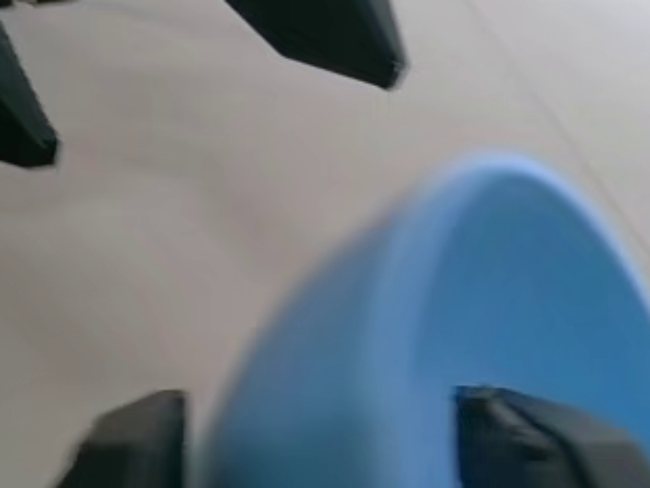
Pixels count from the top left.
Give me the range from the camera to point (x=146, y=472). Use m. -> 0.070 metres
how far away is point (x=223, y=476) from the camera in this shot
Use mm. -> 89 millimetres
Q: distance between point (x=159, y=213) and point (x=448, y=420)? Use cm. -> 16.2 centimetres
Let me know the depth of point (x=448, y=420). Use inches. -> 3.6 inches
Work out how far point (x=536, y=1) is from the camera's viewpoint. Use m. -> 0.519 metres
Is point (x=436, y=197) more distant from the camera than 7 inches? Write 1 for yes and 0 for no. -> 0
